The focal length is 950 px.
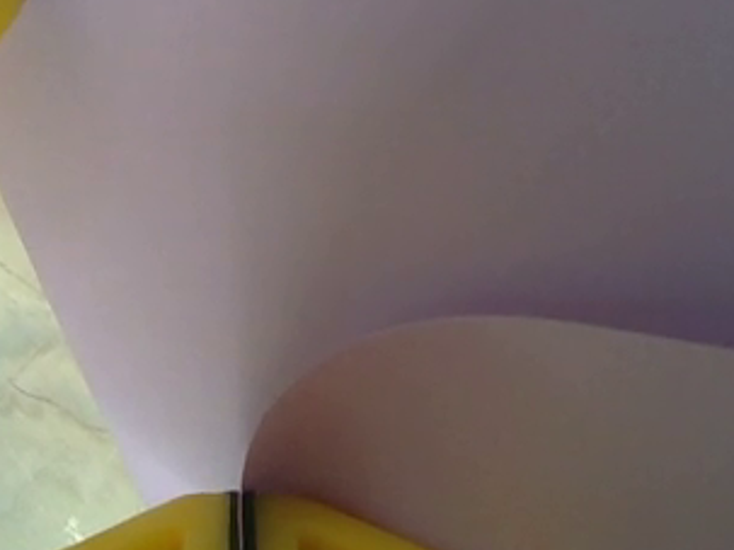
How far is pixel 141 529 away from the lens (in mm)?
82

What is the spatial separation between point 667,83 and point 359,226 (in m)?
0.026

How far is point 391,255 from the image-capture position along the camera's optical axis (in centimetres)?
7.5

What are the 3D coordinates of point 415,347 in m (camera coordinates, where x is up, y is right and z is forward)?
(-0.006, 0.004, 0.078)

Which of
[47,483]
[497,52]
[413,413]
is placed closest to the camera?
[497,52]

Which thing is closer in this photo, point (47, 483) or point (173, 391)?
point (173, 391)

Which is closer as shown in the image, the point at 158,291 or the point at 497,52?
the point at 497,52

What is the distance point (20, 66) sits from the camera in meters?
0.085

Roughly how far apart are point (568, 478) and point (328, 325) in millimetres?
22

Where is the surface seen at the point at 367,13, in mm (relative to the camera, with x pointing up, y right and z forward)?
(18, 0, 64)

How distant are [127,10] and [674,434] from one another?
52 mm

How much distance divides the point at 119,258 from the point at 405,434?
0.032m

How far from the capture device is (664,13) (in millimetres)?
55

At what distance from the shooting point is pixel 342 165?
0.238 ft

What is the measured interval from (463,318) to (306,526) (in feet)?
0.081

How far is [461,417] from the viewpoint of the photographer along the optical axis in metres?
0.079

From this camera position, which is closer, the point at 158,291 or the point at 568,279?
the point at 568,279

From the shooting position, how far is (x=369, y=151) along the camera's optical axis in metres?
0.071

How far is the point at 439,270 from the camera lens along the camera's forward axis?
7.3cm

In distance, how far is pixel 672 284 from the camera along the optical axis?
65 mm

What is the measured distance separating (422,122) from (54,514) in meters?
0.089

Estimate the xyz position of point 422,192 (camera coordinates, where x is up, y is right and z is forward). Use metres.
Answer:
(0.006, 0.004, 0.070)

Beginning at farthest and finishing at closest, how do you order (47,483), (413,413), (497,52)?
(47,483) → (413,413) → (497,52)
